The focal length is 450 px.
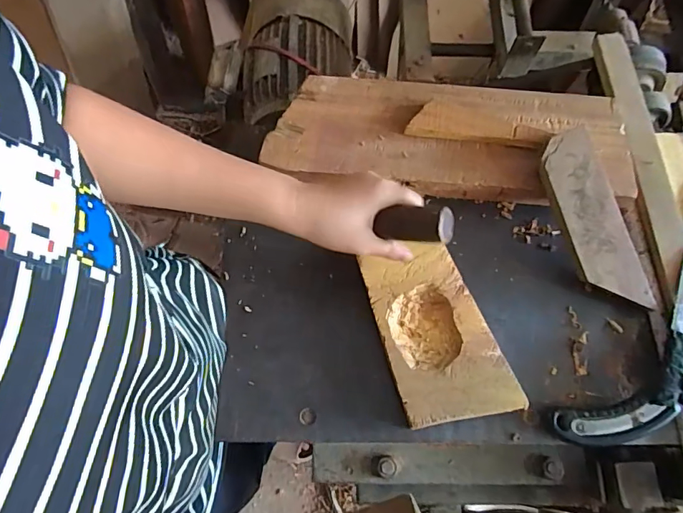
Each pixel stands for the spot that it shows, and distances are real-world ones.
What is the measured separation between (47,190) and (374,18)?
1483 mm

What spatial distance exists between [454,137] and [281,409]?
375 millimetres

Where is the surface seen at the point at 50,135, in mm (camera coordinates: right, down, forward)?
(-124, -51, 193)

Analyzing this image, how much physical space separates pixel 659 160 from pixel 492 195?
223 millimetres

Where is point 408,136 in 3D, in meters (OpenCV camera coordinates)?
(0.082, -0.147, 0.554)

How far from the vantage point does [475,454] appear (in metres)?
0.54

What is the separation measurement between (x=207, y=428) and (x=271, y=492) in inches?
36.75

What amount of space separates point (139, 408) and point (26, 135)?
14.2 centimetres

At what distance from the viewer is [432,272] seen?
0.52 m

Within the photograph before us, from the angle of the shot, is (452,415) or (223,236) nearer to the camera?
(452,415)

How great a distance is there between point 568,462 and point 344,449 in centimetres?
25.8

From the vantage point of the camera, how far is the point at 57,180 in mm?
187

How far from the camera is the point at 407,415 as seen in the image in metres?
0.47

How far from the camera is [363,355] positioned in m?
0.51

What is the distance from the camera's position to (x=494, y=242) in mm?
557

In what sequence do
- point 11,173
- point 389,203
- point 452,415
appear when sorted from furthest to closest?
1. point 452,415
2. point 389,203
3. point 11,173

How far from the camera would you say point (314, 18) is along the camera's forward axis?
92.5cm

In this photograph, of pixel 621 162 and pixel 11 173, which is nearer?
pixel 11 173

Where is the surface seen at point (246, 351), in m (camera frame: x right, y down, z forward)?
(-0.108, 0.108, 0.515)

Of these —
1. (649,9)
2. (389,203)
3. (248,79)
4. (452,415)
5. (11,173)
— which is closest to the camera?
(11,173)

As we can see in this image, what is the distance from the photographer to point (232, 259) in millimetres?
547

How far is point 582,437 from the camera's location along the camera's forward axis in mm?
464

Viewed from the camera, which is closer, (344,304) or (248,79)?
(344,304)
